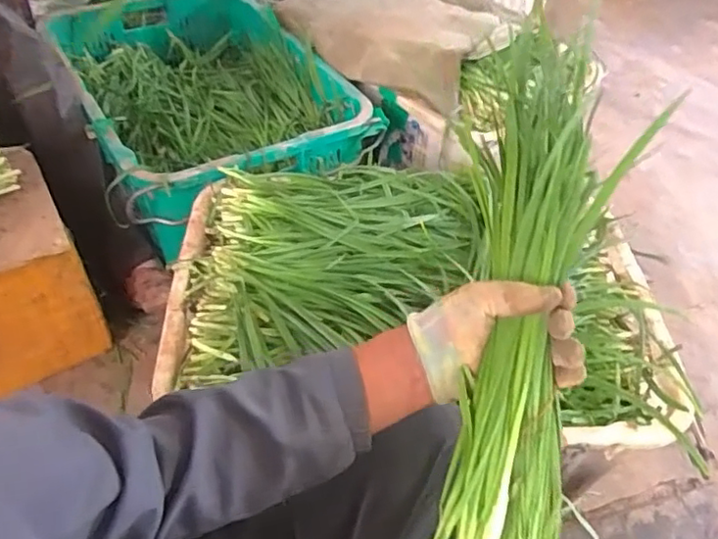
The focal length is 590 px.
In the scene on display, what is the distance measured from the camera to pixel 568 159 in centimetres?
46.5

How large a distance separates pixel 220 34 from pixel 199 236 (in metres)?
0.75

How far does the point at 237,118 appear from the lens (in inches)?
52.42

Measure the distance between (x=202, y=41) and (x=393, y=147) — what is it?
58.1 centimetres

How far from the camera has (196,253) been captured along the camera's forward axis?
34.92 inches

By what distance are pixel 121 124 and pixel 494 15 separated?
2.801 ft

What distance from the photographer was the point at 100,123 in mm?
1042

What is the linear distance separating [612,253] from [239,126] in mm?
807

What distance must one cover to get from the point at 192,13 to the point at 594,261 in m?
1.10

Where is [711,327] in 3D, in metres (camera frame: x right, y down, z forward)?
(0.786, 0.130, 1.313)

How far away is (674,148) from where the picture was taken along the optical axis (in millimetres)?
1875

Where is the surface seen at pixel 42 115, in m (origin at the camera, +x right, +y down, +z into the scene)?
(-0.577, -0.281, 1.096)

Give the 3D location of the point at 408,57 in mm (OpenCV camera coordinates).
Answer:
(102, -432, 1216)

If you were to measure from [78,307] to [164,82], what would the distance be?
0.55 m

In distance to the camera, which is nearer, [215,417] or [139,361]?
[215,417]

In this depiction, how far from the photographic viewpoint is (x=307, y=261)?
0.81 metres

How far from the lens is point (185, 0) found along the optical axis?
4.692 ft

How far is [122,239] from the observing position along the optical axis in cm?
114.6

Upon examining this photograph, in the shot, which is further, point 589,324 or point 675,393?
point 589,324

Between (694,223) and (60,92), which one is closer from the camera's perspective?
(60,92)

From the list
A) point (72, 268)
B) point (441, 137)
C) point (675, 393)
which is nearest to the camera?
point (675, 393)

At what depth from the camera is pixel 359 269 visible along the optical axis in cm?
82.5

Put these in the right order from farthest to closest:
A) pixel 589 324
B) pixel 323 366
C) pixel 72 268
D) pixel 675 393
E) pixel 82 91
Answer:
pixel 82 91 → pixel 72 268 → pixel 589 324 → pixel 675 393 → pixel 323 366
